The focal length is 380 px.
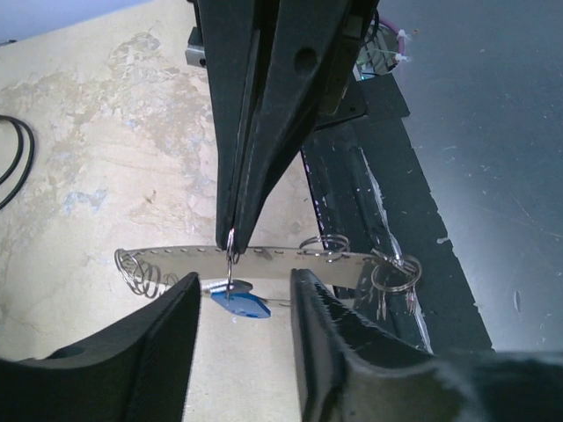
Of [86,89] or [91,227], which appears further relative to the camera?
[86,89]

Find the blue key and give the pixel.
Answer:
(244, 305)

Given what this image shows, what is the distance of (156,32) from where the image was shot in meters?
0.559

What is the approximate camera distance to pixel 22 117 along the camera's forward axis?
52.8cm

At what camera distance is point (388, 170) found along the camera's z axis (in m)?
0.388

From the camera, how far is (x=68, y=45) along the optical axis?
58.5 cm

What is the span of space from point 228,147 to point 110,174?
0.368 metres

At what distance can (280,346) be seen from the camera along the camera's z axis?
336 millimetres

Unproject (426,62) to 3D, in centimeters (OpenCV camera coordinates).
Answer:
(16.7, -17.1, 44.0)

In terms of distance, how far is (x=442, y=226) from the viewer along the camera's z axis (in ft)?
1.160

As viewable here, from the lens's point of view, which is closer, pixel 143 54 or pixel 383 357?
pixel 383 357

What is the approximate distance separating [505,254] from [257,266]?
0.262m

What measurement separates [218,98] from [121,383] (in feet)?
0.318

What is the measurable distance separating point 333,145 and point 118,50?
1.223 feet

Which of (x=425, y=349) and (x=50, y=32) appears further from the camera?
(x=50, y=32)

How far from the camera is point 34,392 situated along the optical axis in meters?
0.045

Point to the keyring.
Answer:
(338, 250)

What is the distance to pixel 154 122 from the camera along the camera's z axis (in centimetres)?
48.0

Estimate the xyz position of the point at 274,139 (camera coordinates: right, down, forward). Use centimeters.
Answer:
(-0.2, -2.6, 13.6)
